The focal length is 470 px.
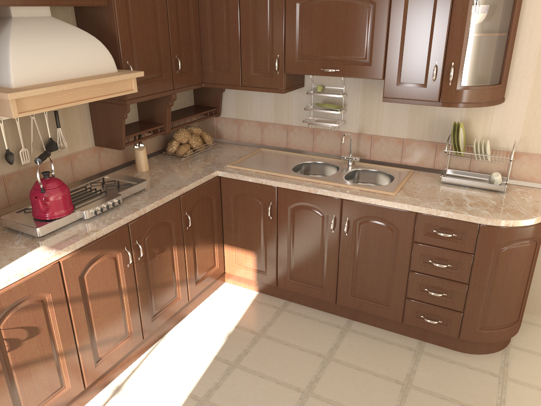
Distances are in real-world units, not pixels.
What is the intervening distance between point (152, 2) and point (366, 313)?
2167mm

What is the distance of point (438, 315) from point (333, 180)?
0.95 metres

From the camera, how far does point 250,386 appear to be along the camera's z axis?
2.38 m

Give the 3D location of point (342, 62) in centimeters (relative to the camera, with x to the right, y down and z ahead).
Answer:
(41, -79, 264)

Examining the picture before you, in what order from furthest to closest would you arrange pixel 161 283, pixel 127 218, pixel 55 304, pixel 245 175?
pixel 245 175
pixel 161 283
pixel 127 218
pixel 55 304

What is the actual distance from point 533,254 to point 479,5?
1.27 m

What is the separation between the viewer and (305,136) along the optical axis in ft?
10.6

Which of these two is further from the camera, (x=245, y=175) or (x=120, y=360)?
(x=245, y=175)

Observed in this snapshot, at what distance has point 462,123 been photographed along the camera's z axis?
2.65 m

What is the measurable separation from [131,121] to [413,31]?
5.83 ft

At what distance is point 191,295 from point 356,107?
158 cm

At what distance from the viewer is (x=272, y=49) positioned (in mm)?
2808

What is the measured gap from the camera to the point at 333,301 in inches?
113

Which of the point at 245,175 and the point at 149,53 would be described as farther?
the point at 245,175

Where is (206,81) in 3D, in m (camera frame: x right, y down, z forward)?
(-0.42, -0.81, 3.10)

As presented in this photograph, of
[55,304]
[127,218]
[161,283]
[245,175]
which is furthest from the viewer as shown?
[245,175]

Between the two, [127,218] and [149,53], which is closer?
[127,218]

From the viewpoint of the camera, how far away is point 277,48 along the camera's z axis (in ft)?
9.14

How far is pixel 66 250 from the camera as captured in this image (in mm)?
2008

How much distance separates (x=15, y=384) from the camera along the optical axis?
189 centimetres

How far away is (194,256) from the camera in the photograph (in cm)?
288

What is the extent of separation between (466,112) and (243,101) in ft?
4.94

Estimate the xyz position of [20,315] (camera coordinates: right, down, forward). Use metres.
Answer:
(-0.99, 0.44, 1.85)
